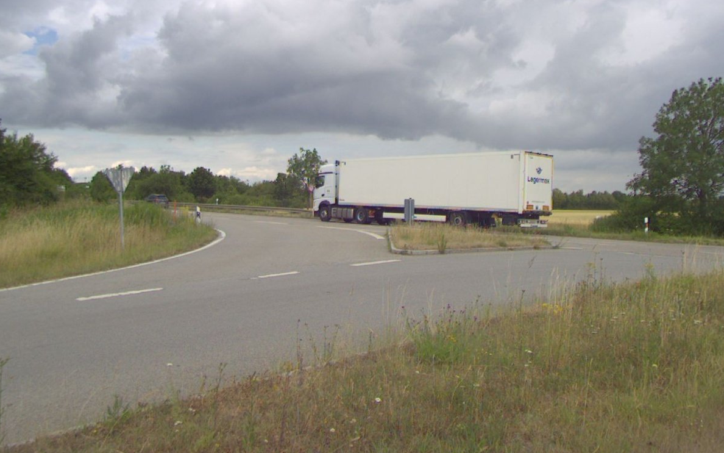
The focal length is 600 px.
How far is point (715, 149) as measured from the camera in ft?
122

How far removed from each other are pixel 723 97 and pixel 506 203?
47.4 ft

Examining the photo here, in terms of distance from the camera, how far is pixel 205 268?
11.7 metres

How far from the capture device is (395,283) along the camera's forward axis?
9884mm

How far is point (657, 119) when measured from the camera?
34.7m

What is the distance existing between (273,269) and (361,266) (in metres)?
1.79

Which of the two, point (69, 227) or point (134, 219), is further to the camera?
point (134, 219)

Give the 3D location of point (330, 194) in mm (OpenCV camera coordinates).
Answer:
(-2202, -2060, 39760)

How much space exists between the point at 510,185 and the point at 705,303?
22.5 metres

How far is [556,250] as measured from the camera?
16.1 m

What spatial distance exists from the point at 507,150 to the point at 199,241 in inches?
680

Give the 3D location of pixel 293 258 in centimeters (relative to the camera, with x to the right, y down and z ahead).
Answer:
(-156, 67, 1348)

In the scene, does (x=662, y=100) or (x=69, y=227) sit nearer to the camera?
(x=69, y=227)

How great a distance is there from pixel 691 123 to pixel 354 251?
27.2 metres

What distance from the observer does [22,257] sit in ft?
45.1

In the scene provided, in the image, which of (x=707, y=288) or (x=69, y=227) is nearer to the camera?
(x=707, y=288)

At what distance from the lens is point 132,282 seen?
31.8 feet

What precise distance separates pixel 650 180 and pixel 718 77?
21.4 ft

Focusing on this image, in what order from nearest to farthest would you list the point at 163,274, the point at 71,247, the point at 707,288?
the point at 707,288
the point at 163,274
the point at 71,247

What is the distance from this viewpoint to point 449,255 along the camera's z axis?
14.3 meters

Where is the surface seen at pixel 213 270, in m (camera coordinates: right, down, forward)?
(-2.86, 0.80, 11.39)

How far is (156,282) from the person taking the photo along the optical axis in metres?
9.92

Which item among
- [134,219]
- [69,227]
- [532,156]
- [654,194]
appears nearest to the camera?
[69,227]
